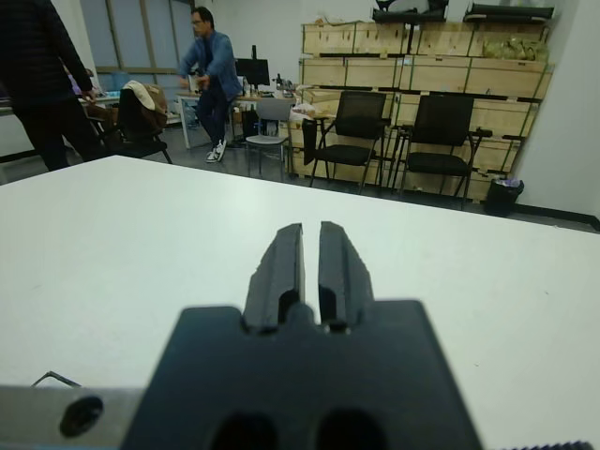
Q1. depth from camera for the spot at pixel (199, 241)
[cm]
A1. Approx. 43.0 cm

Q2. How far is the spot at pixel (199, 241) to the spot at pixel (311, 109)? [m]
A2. Approx. 2.762 m

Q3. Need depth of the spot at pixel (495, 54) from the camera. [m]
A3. Approx. 2.165 m

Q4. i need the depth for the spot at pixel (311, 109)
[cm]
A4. Approx. 283.6 cm

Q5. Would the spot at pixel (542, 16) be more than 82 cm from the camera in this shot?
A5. Yes

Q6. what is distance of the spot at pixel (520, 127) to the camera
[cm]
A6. Approx. 216.9 cm

